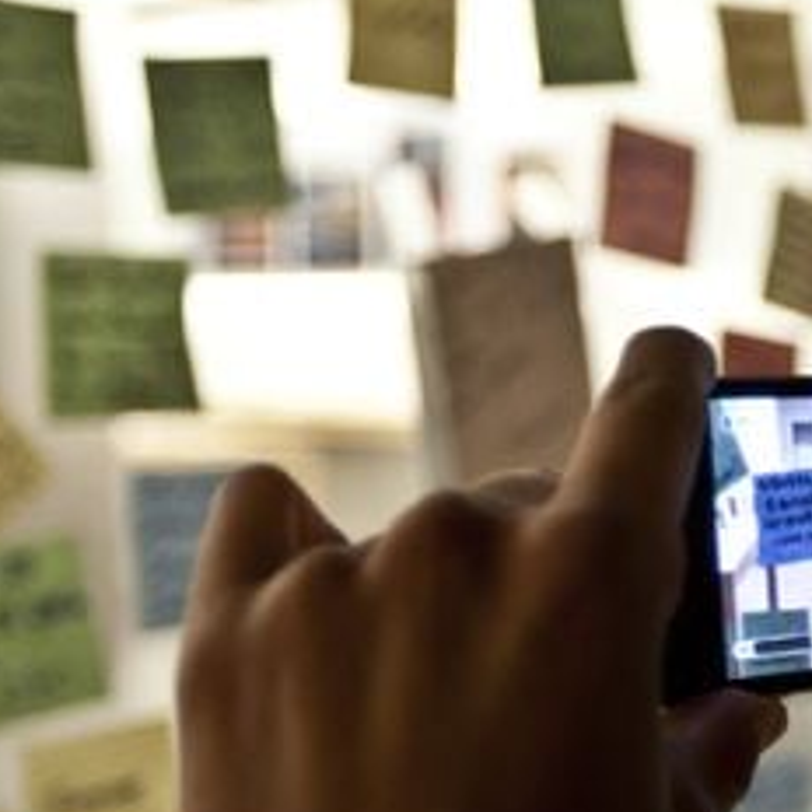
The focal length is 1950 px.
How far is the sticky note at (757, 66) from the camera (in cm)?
91.0
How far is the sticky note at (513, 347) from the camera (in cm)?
82.8
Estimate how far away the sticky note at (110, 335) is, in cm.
73.6
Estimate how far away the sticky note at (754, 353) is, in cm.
92.8
